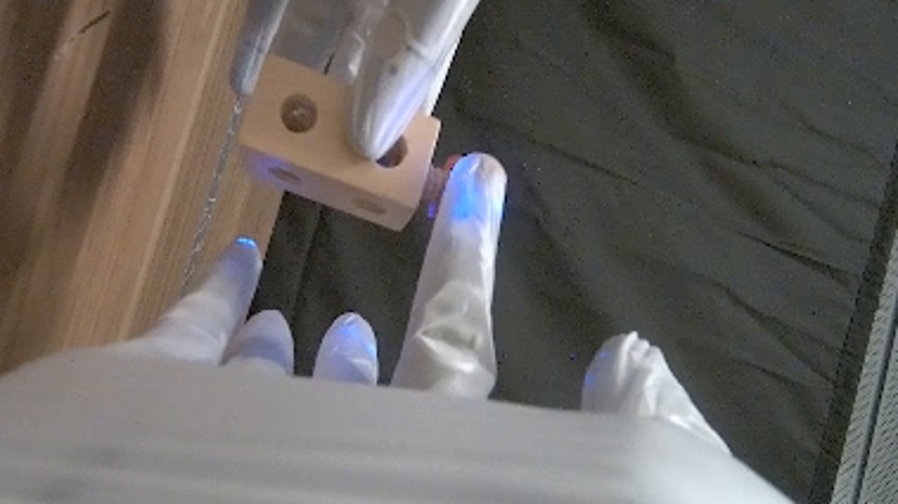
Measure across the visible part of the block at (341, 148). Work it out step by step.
Actual span ≈ 5.5 cm
Endpoints: (244, 109), (424, 181)
Apparent span = √((424 - 244)² + (181 - 109)²) = 194 px
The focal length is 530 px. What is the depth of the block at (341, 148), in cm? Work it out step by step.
Distance = focal length · actual span / apparent span = 530 · 5.5 / 194 = 15.0 cm
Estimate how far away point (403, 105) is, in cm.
15.2
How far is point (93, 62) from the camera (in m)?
0.215
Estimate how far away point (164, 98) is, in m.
0.281
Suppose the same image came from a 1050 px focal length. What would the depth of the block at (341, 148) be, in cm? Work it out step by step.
Distance = focal length · actual span / apparent span = 1050 · 5.5 / 194 = 29.8 cm
